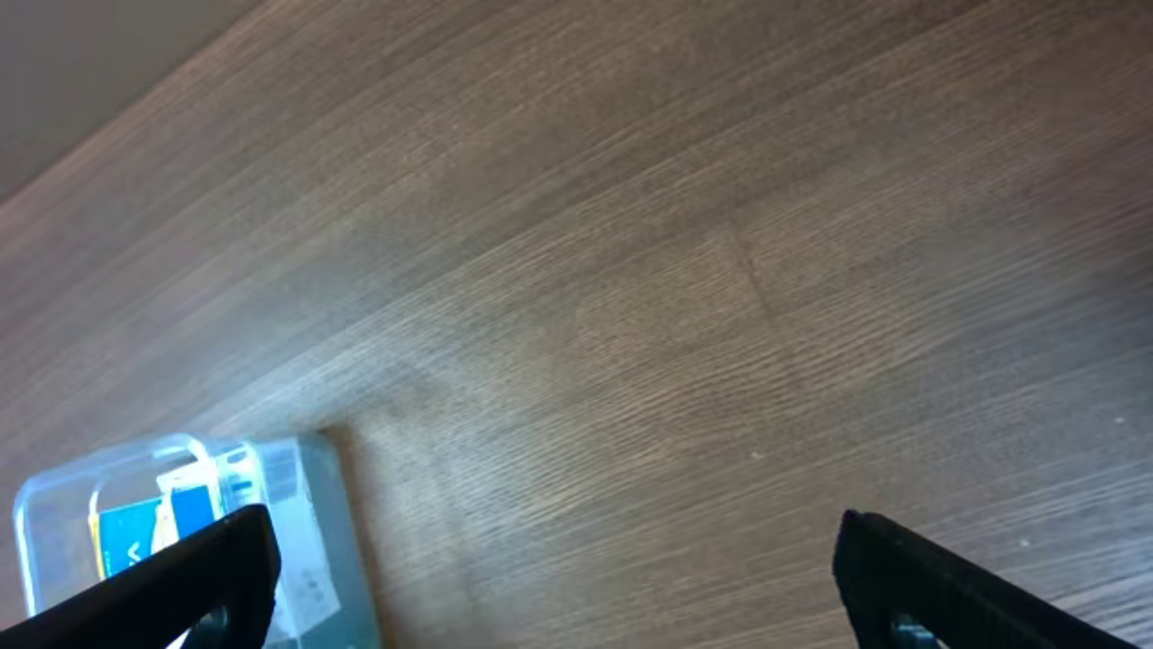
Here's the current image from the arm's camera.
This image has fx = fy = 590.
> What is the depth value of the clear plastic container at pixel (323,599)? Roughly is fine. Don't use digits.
Thirteen inches.
